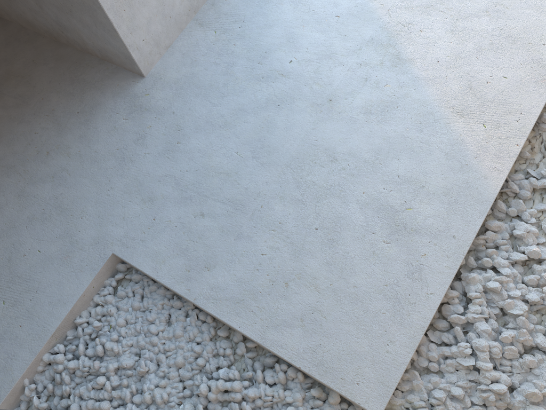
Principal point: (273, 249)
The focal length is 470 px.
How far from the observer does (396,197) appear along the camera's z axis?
1.77m

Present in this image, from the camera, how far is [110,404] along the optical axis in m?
1.74

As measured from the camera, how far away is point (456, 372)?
1586 mm

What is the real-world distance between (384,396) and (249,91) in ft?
4.57

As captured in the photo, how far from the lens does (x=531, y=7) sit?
1981 millimetres

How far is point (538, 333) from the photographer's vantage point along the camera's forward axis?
5.17 feet

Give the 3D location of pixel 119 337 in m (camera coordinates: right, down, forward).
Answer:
(-0.60, 0.35, 1.85)

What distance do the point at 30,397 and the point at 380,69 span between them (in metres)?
1.94

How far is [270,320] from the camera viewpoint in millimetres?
1678

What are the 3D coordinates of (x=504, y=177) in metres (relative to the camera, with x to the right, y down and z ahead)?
(0.85, -0.26, 1.72)

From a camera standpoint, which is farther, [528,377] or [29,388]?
[29,388]

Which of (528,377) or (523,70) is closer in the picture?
(528,377)

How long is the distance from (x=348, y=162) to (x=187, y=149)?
2.29 ft

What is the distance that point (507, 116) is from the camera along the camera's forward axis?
71.3 inches

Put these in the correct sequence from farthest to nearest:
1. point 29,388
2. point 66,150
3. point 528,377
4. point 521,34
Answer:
point 66,150 > point 521,34 > point 29,388 > point 528,377

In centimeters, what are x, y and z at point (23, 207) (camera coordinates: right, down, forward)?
(-110, -18, 208)

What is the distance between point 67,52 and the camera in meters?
2.42

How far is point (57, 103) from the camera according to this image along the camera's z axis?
7.52 feet

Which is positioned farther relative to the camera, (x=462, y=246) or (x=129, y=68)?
(x=129, y=68)

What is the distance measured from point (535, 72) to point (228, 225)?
1.36 metres

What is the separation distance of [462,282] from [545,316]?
292 millimetres

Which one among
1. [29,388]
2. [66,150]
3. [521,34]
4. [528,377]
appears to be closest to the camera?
[528,377]

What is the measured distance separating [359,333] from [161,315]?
768 mm
